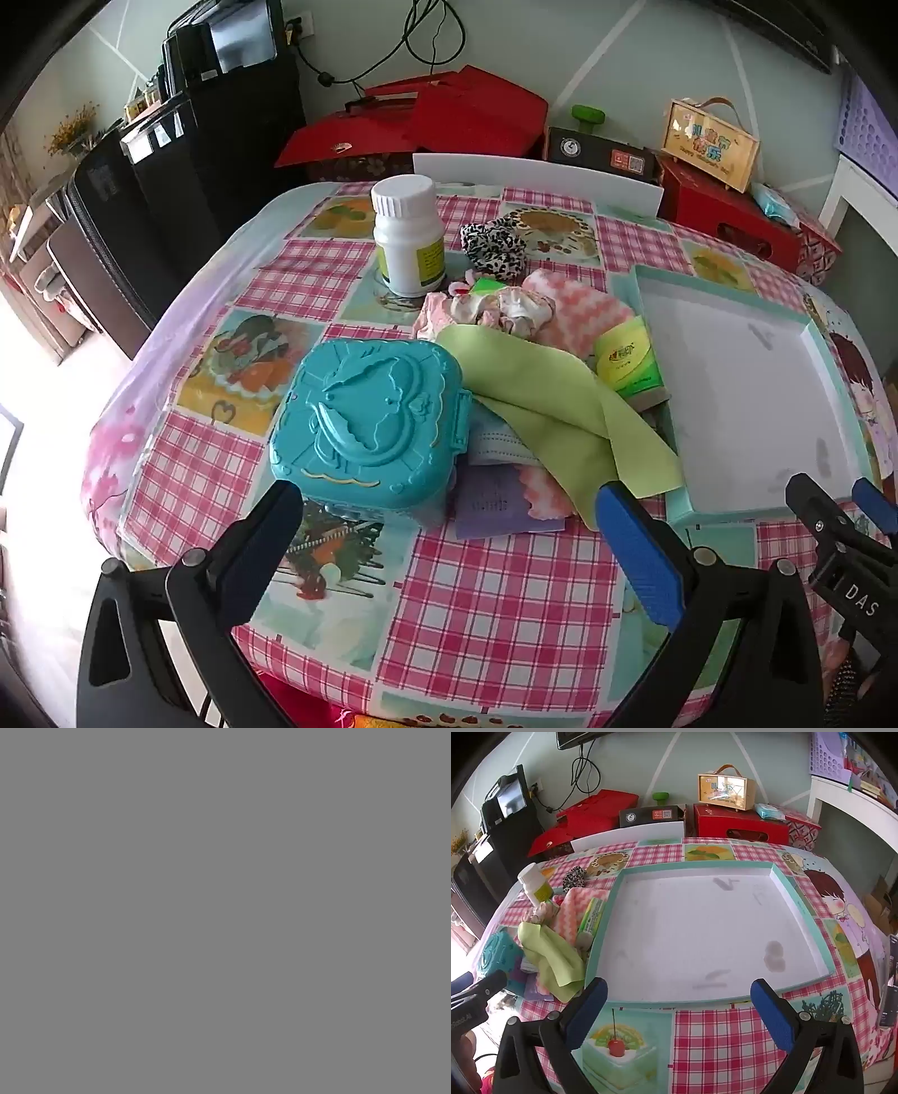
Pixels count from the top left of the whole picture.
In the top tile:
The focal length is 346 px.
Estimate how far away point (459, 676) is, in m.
0.13
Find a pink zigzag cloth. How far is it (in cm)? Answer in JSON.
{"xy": [573, 314], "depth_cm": 25.4}
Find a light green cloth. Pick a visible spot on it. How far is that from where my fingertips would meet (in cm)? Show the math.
Where the fingertips would meet: at (446, 475), depth ≈ 13.1 cm
Light green cloth: at (561, 415), depth ≈ 17.2 cm
Forward = object depth - fingertip depth = 17.2 - 13.1 = 4.1 cm
Right of the fingertips ≈ 6.0 cm
Down from the fingertips ≈ -1.9 cm
Total distance = sqrt(forward^2 + right^2 + down^2) = sqrt(4.1^2 + 6.0^2 + (-1.9)^2) = 7.5 cm
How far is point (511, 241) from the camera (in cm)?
29.2
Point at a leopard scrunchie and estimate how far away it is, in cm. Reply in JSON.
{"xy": [494, 247], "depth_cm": 29.6}
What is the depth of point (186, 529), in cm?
18.2
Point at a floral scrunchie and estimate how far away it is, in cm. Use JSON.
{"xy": [494, 314], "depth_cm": 19.3}
